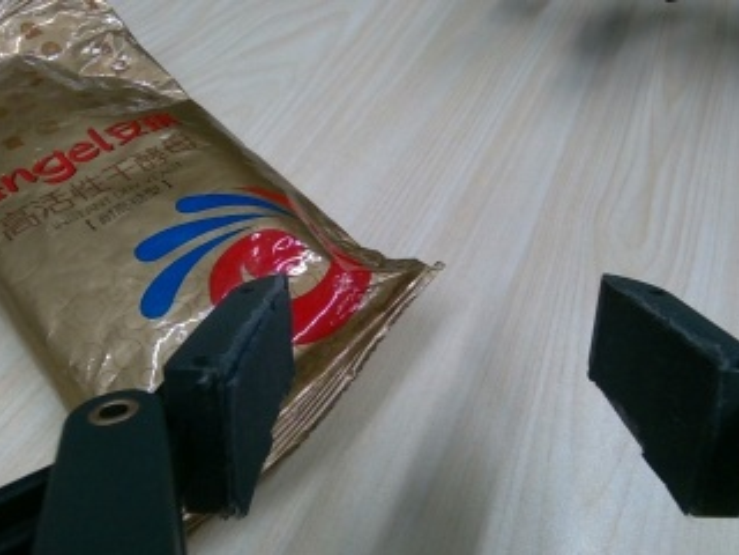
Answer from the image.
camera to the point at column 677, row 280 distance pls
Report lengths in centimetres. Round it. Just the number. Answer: 17
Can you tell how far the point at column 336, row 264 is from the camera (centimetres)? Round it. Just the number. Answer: 14
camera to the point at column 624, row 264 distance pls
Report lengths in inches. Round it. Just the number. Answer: 7
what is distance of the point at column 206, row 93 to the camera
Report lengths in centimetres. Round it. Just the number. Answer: 22
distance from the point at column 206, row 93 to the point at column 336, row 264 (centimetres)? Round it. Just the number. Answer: 12
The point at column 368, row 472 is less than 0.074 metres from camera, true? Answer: No
